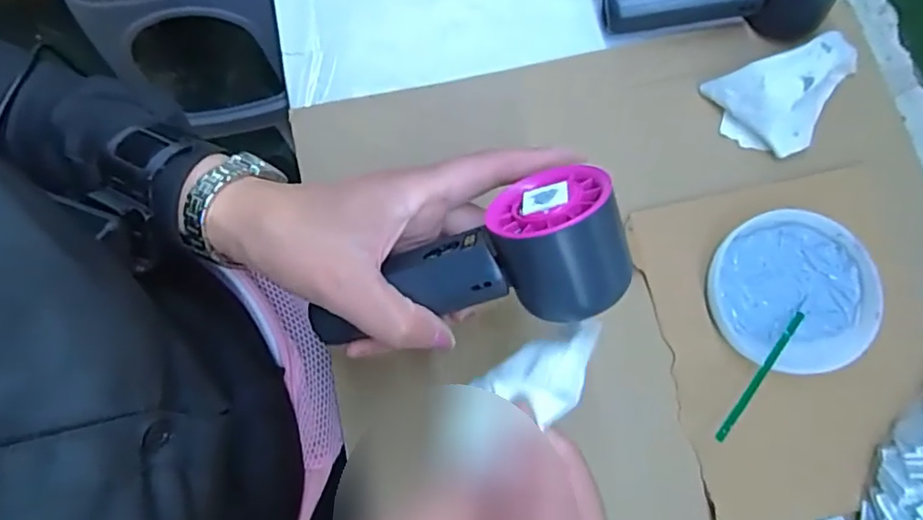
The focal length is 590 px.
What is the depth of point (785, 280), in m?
0.366
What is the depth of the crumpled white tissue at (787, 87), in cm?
39.9
